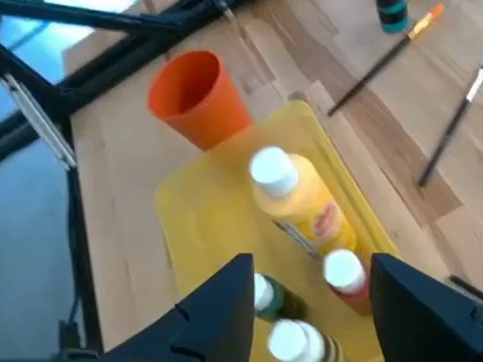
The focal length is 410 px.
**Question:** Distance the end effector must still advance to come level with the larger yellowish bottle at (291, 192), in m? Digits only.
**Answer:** 0.172

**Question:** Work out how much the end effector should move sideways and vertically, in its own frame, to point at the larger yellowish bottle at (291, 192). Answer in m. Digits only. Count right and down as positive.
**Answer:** -0.002, 0.041

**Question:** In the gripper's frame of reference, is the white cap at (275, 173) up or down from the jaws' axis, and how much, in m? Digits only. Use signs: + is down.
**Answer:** 0.024

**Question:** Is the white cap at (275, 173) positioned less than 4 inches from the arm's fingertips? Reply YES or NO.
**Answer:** NO

